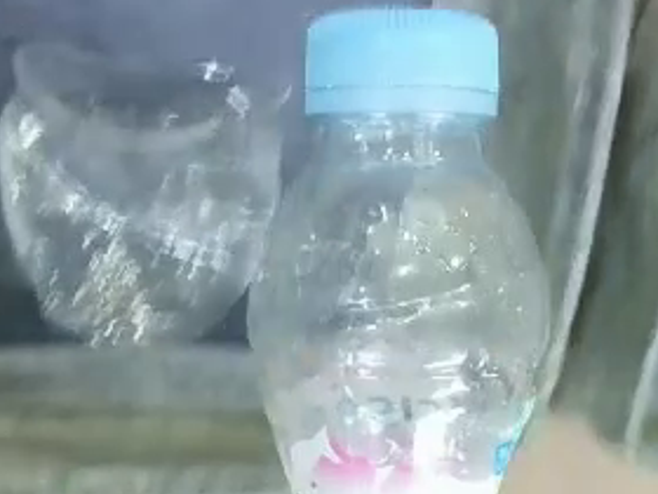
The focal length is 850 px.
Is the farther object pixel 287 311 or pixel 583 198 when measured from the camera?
pixel 583 198

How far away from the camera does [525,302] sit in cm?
11.2

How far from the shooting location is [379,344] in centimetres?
10.7

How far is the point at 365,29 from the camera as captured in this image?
0.114 m

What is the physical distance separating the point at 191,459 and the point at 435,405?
0.779 ft

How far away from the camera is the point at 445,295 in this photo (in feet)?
0.353

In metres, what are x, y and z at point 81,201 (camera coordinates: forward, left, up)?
(0.304, 0.091, 0.018)

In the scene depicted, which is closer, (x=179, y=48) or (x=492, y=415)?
(x=492, y=415)

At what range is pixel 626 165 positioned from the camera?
1.209ft

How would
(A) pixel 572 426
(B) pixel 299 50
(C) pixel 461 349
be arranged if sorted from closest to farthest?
(C) pixel 461 349 < (B) pixel 299 50 < (A) pixel 572 426

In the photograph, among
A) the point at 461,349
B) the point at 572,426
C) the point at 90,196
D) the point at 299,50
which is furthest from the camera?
the point at 572,426

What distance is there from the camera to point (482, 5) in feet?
1.153

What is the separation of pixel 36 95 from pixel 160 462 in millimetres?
148

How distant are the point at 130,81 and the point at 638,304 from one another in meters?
0.232

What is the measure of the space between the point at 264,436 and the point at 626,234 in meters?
0.183

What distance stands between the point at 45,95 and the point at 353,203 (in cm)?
22.5

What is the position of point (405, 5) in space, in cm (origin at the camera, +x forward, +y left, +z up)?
(34.9, -3.2, 10.2)

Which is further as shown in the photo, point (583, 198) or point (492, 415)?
point (583, 198)

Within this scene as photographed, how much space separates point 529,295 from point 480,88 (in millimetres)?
30

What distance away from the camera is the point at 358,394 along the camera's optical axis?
0.107 m

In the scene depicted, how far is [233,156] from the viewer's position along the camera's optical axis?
0.323 m

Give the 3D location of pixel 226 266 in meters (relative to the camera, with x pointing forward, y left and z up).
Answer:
(0.329, 0.040, -0.007)

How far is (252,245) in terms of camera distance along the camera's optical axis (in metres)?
0.329
